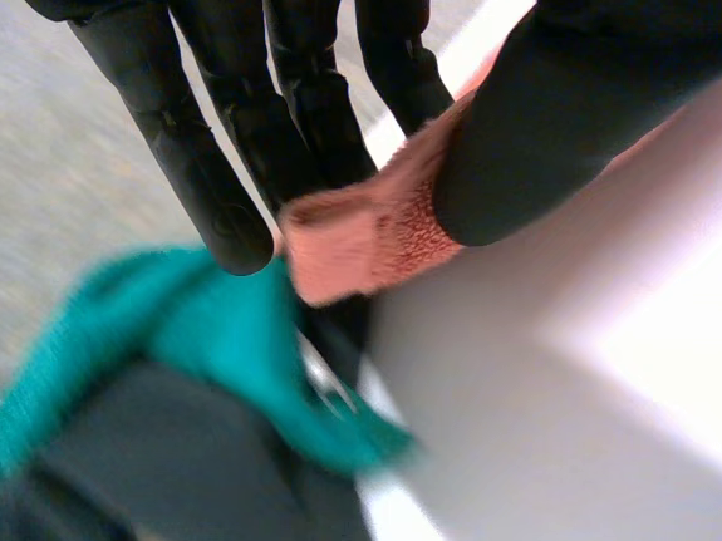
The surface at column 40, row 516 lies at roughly eighteen centimetres from the camera.
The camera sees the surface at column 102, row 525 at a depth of nineteen centimetres.
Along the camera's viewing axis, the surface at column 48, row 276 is fifty-eight centimetres out.
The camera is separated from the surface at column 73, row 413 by twenty-one centimetres.
